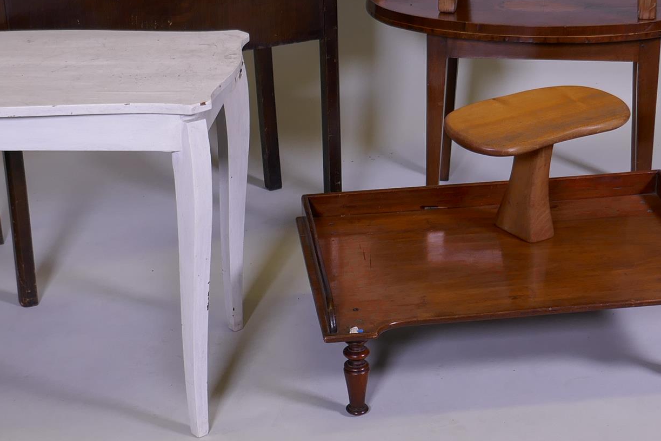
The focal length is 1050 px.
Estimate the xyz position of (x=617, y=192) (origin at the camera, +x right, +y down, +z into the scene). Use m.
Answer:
(0.59, -0.06, 2.21)

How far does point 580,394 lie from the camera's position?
1.82 metres

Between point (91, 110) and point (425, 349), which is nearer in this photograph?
point (91, 110)

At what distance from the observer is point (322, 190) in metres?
2.72

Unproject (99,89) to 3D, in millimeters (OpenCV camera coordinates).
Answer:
(-344, -195, 1553)

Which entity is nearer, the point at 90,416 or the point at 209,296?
the point at 90,416

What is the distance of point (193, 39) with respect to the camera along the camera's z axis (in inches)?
71.5

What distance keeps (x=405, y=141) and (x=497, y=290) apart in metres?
1.26

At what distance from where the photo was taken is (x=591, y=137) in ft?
9.87

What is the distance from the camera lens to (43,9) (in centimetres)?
198

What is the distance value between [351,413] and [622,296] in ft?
1.63

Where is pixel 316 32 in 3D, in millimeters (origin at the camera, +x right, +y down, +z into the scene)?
(-29, -398, 2243)

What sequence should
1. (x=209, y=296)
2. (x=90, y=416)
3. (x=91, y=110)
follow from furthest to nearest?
1. (x=209, y=296)
2. (x=90, y=416)
3. (x=91, y=110)

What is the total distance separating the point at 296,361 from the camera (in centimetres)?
193

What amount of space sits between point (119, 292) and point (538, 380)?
2.90 ft

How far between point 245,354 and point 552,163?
1.24 metres

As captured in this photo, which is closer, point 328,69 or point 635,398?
point 635,398

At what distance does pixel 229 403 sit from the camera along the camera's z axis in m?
1.81

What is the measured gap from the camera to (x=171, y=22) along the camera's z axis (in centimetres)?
210

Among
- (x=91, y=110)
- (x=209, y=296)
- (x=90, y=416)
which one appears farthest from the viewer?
(x=209, y=296)

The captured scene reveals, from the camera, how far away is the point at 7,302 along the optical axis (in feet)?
7.06

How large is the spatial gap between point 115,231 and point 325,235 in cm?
66

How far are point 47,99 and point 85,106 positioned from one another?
2.6 inches
